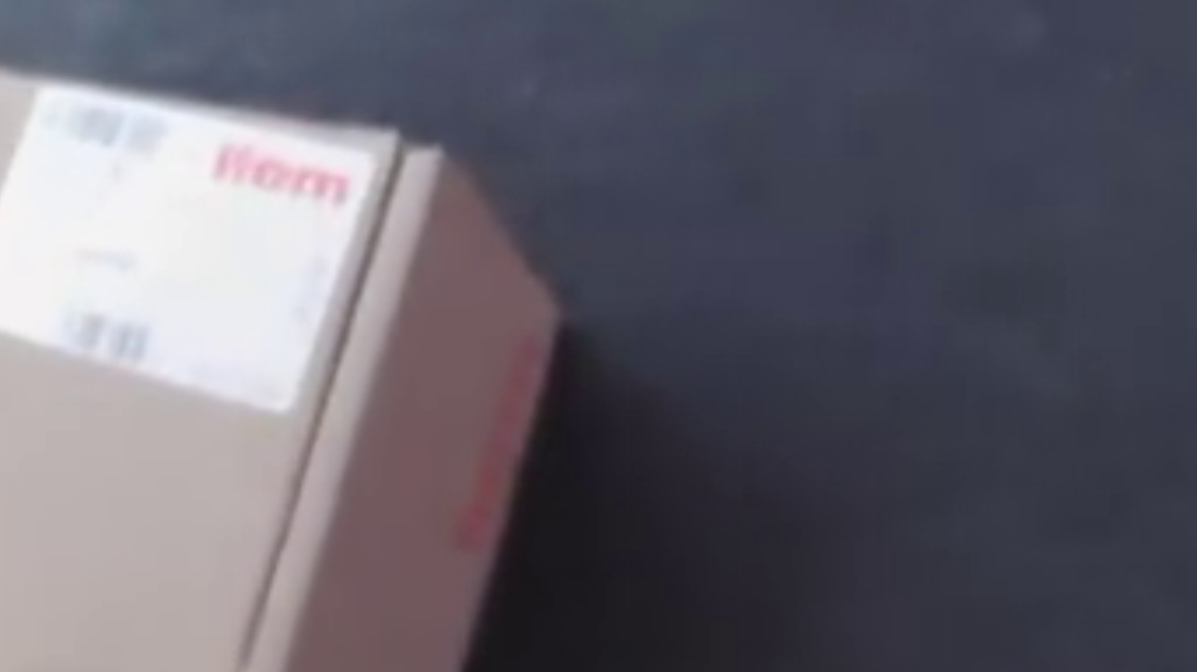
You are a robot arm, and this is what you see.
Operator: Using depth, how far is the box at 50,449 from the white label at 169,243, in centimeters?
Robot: Estimated: 4.0 cm.
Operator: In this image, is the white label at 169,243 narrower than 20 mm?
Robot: No
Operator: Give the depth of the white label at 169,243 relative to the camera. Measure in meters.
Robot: Estimated at 0.315 m.
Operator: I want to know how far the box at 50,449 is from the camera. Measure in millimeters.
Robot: 308 mm or so.
